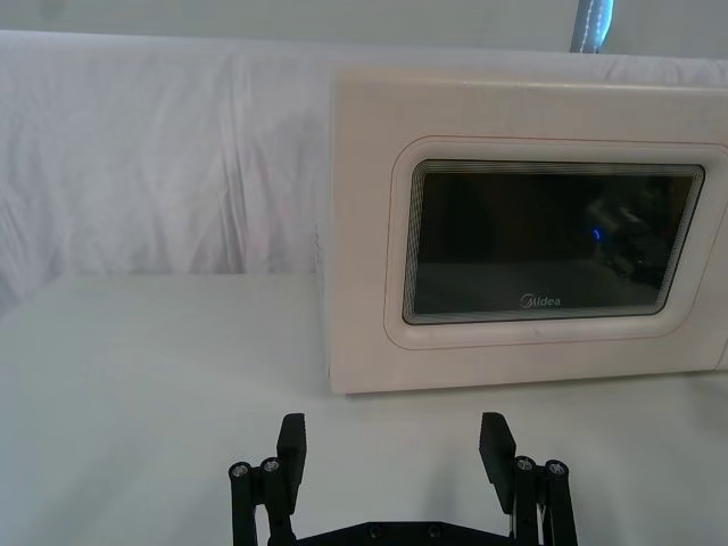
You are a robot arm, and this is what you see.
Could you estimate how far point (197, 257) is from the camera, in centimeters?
67.2 cm
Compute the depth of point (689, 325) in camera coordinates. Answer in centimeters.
39.0 cm
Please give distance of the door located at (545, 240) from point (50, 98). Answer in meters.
0.629 m
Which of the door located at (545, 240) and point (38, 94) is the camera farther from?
point (38, 94)
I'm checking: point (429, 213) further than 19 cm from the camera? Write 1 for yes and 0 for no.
1
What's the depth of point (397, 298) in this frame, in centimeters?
34.3 cm
